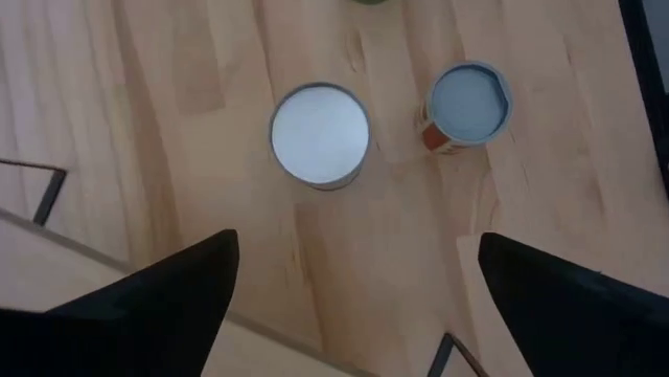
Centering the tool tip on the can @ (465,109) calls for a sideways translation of 9 cm to the right.
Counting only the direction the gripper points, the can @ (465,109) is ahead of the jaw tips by 18 cm.
